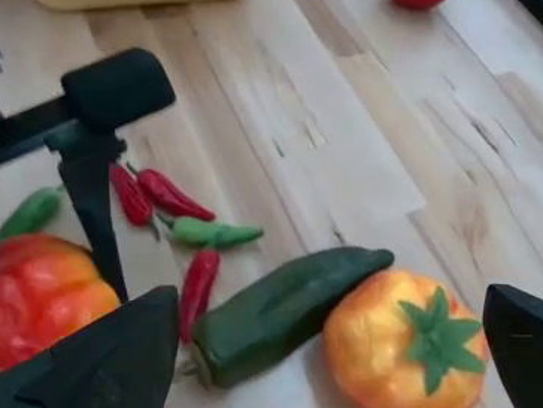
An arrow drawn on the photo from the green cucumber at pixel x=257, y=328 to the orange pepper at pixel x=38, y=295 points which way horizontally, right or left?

Left

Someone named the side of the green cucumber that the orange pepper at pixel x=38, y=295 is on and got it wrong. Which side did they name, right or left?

Right

